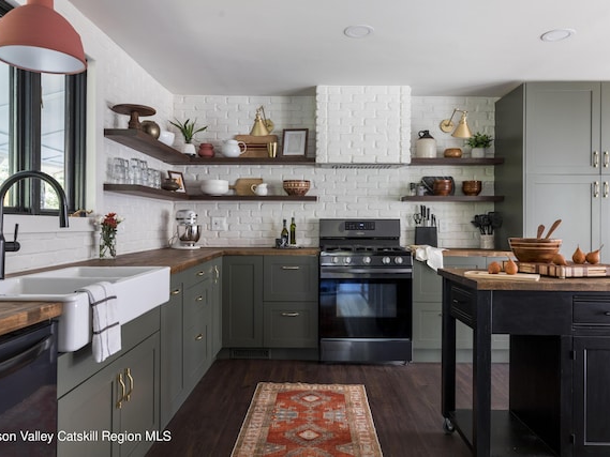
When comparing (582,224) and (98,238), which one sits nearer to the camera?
(98,238)

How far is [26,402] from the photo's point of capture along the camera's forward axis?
1.07 m

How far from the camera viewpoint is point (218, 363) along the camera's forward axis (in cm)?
357

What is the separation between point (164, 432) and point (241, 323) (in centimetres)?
138

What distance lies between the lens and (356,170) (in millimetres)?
4142

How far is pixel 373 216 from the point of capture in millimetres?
4154

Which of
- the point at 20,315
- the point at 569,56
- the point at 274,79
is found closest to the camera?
the point at 20,315

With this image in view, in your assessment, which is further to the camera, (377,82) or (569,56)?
(377,82)

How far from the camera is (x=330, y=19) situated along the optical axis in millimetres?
2616

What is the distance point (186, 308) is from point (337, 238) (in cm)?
188

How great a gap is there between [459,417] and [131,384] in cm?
171

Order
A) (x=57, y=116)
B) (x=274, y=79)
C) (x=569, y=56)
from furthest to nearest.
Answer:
(x=274, y=79)
(x=569, y=56)
(x=57, y=116)

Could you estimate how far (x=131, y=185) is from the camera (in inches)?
110

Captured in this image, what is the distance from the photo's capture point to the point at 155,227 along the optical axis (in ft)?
12.3

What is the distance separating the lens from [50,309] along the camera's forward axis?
3.80 ft

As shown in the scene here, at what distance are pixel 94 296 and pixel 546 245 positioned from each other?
1.99 meters

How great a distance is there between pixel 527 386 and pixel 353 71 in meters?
2.67

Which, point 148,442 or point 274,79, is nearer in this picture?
point 148,442

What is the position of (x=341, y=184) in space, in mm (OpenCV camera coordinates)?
(368, -441, 4165)

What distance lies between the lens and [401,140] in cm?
386

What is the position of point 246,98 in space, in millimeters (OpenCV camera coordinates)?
(-590, -1303, 4190)

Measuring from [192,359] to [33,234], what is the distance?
4.00 feet

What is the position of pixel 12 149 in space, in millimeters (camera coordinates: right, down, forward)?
(-1464, -397, 2115)
